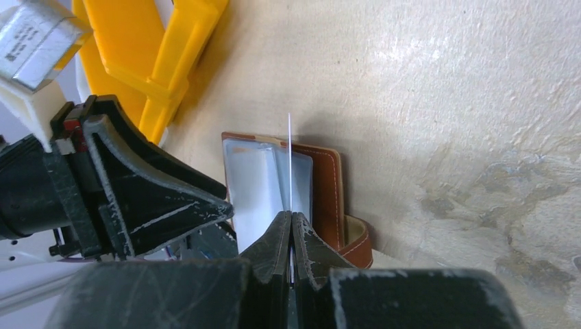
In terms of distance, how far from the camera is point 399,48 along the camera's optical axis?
0.141 meters

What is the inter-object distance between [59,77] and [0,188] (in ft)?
1.762

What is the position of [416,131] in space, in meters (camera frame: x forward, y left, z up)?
(0.143, -0.058, 0.018)

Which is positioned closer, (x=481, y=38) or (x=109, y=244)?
(x=481, y=38)

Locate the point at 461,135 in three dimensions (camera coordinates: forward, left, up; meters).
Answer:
(0.128, -0.072, 0.014)

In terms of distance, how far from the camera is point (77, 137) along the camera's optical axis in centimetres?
17.1

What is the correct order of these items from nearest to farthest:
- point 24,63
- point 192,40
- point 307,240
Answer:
point 307,240 → point 24,63 → point 192,40

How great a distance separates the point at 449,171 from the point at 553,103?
4.5 centimetres

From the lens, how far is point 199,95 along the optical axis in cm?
32.0

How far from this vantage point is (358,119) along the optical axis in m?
0.168

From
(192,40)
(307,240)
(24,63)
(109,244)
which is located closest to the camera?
(307,240)

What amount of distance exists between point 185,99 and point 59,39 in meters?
0.206

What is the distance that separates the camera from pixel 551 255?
0.113 meters

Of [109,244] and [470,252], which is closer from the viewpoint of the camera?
[470,252]

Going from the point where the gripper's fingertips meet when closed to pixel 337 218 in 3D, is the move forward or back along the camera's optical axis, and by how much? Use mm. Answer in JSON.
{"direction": "forward", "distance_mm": 37}

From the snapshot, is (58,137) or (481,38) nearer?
(481,38)

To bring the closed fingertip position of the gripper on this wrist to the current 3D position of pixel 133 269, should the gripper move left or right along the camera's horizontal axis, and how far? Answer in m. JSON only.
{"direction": "left", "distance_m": 0.016}

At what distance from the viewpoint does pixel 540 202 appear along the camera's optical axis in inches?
4.39

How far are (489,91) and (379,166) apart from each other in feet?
0.210

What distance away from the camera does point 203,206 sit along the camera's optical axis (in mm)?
226

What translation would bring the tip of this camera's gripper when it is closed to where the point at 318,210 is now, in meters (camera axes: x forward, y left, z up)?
(0.050, -0.017, -0.001)

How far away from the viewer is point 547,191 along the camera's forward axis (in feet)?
0.358

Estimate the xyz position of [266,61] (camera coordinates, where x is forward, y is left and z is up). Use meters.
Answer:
(0.220, 0.022, 0.080)

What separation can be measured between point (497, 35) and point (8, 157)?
0.846 ft

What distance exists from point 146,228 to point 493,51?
0.222 m

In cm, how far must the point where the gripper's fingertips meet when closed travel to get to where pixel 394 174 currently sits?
6.0

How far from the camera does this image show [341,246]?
0.620 ft
